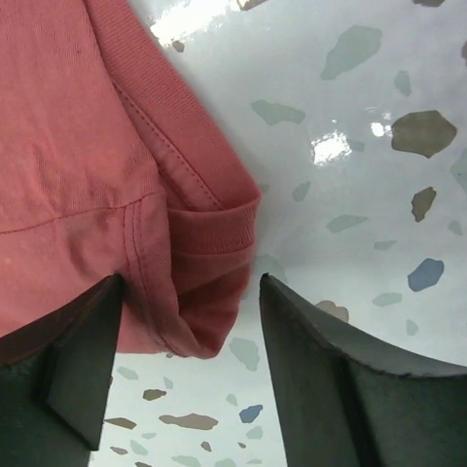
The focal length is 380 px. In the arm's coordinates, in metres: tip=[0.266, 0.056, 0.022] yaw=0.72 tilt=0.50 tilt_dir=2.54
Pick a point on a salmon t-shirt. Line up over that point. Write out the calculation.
Salmon t-shirt: pixel (51, 161)
Going straight down, the gripper lands at: (191, 279)
Gap right in the image ≈ -0.053 m
Gap up in the image ≈ 0.047 m
Image right, in the arm's axes = (cos(yaw), sin(yaw)) = (cos(0.72), sin(0.72)) = (0.752, 0.659)
Image up, in the arm's axes = (-sin(yaw), cos(yaw)) = (-0.659, 0.752)
Move = gap right × image right + gap up × image up = -0.053 × (0.752, 0.659) + 0.047 × (-0.659, 0.752) = (-0.071, 0.000) m
New position = tip + move = (0.266, 0.056) + (-0.071, 0.000) = (0.195, 0.056) m
Distance to move = √((-0.071)² + 0.000²) = 0.071 m
Lined up already (within 0.02 m)? 0.071 ≥ 0.02, so no
